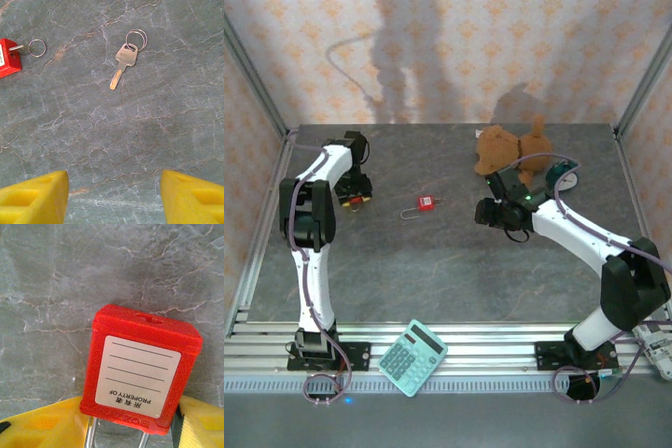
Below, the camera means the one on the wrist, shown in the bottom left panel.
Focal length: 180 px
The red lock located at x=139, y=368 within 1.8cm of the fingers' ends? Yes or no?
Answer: no
